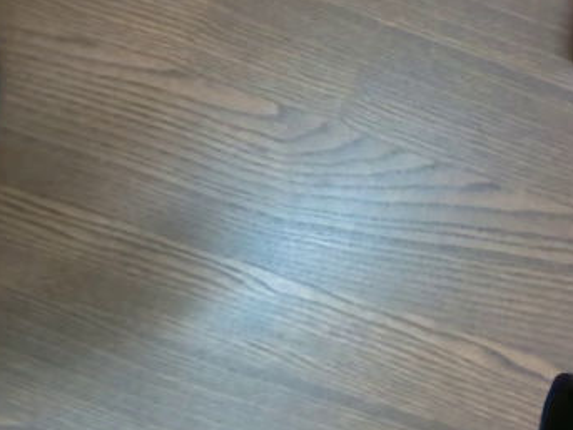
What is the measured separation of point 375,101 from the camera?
0.43 m

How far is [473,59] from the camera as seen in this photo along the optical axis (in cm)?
44.8

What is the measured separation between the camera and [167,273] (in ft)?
1.30

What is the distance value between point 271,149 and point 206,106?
5.9 cm

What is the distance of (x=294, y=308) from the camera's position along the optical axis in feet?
1.36

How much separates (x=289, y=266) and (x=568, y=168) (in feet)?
0.79

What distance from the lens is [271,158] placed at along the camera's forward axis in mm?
414

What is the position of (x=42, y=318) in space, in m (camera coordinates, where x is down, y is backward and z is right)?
(0.076, -0.378, -0.178)

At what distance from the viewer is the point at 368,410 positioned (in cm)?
42.3

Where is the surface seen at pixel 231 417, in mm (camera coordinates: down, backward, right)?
(151, -403, -42)

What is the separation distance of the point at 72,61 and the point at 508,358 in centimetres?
40.6

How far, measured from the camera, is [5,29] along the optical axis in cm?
37.8

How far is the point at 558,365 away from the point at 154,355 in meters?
0.32

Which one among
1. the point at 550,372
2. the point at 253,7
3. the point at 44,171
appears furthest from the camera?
the point at 550,372

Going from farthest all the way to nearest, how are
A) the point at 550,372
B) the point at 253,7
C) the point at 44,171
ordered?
the point at 550,372
the point at 253,7
the point at 44,171

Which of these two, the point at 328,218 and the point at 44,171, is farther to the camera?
the point at 328,218

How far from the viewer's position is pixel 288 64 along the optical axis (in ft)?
1.37

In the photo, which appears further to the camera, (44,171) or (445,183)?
(445,183)

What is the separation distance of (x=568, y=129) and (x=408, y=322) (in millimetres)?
203

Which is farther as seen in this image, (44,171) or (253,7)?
(253,7)

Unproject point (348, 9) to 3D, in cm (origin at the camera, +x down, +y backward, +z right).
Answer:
(-16.0, -42.9, 4.6)

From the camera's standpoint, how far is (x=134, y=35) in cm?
39.6

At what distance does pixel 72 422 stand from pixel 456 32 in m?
0.42
